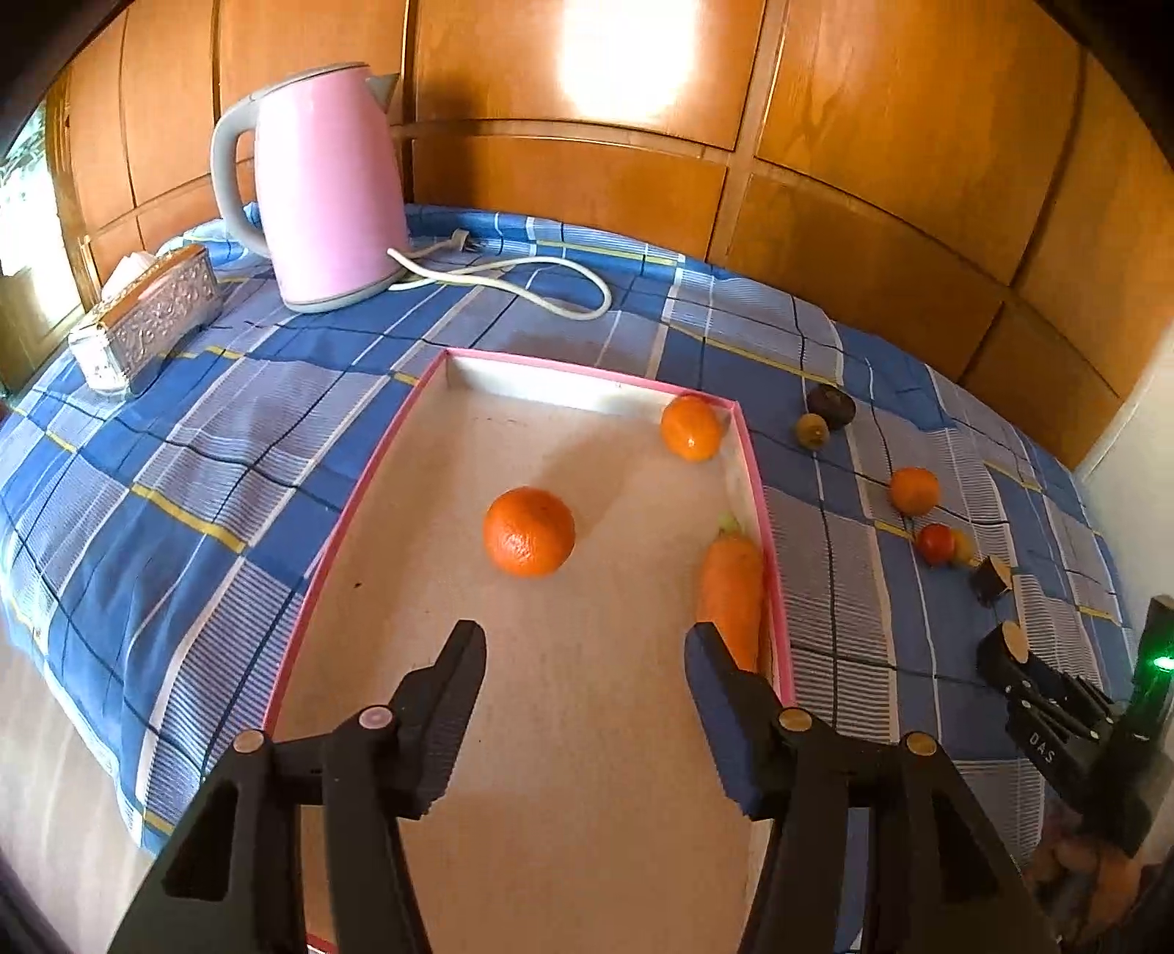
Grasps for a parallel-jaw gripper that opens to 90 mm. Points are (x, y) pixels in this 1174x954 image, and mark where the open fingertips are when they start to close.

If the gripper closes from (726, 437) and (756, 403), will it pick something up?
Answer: No

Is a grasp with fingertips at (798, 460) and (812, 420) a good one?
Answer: Yes

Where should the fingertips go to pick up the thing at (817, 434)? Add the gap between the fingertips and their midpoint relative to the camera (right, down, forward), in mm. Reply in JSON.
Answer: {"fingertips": [[796, 415], [821, 469]], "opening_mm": 59, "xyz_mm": [165, -52, 299]}

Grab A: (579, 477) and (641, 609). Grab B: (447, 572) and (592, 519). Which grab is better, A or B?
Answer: B

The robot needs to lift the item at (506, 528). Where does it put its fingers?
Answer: [[461, 550], [594, 558]]

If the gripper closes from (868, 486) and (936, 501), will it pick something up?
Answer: Yes

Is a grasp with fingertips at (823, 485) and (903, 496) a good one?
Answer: No

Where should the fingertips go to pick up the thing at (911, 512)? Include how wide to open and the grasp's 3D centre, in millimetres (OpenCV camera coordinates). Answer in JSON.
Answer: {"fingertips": [[879, 476], [934, 522]], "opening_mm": 59, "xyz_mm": [242, -9, 274]}

